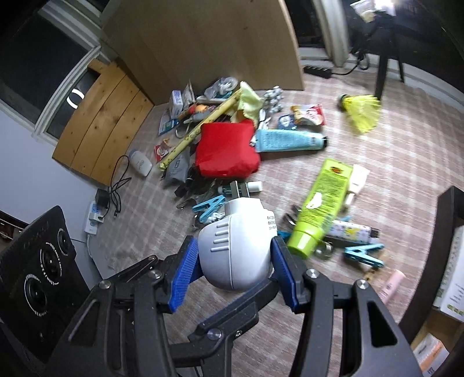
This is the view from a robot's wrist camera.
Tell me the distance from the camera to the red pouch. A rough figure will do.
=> 11 inches.
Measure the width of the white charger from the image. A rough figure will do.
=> 2 inches.
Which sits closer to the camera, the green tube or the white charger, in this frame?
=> The white charger.
